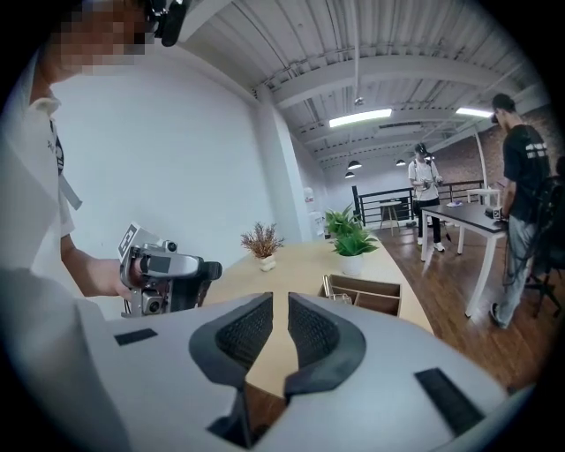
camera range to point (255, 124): 1.504 metres.
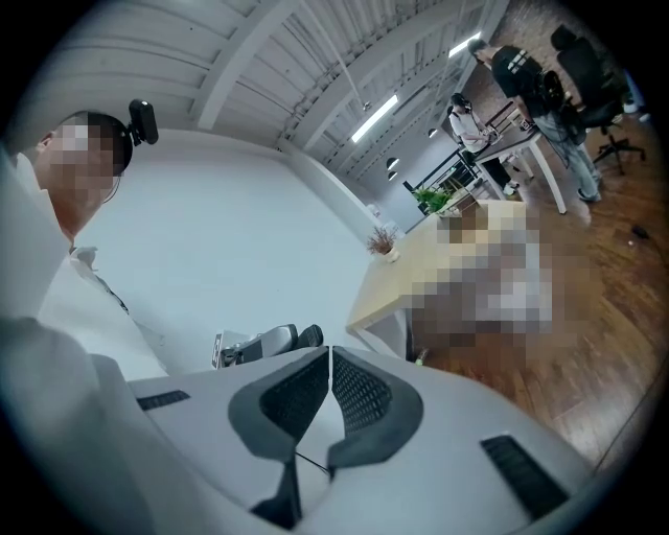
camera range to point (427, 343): 1.151 metres.
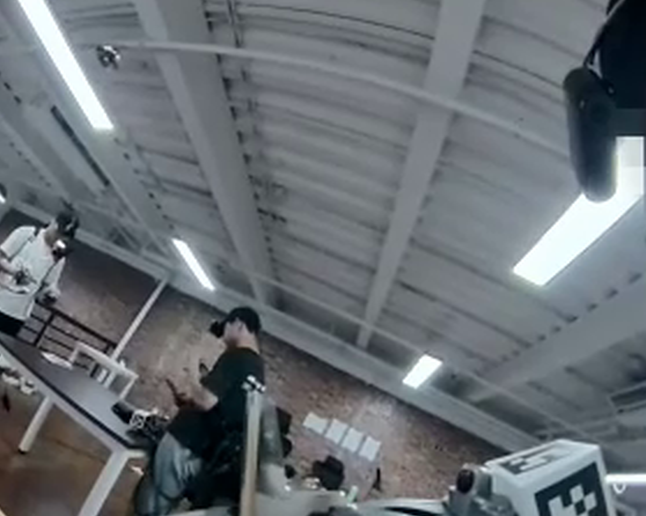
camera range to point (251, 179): 3.284 metres.
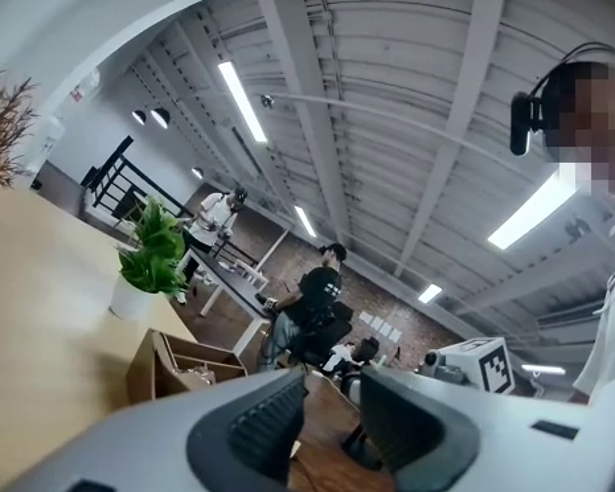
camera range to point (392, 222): 3.332 metres.
